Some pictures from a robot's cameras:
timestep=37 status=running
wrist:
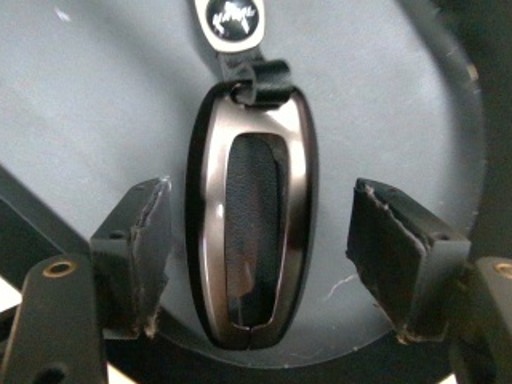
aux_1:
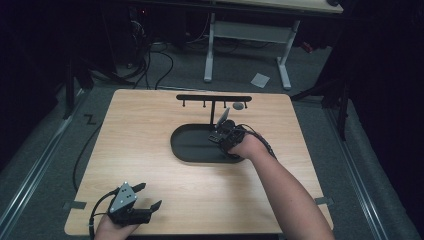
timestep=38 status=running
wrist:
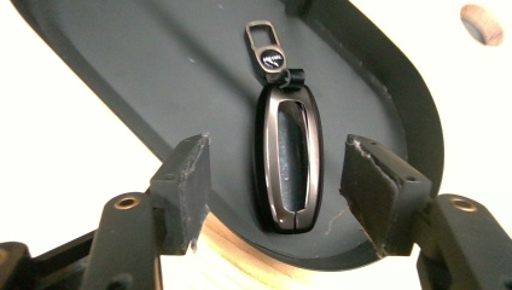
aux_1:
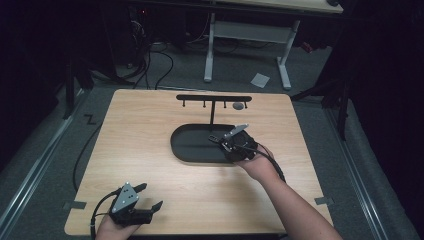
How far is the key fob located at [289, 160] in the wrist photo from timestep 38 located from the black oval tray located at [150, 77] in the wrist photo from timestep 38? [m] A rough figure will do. 0.10 m
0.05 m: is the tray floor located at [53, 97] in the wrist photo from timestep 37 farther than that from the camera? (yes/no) Yes
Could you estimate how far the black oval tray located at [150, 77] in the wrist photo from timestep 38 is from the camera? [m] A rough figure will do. 0.17 m
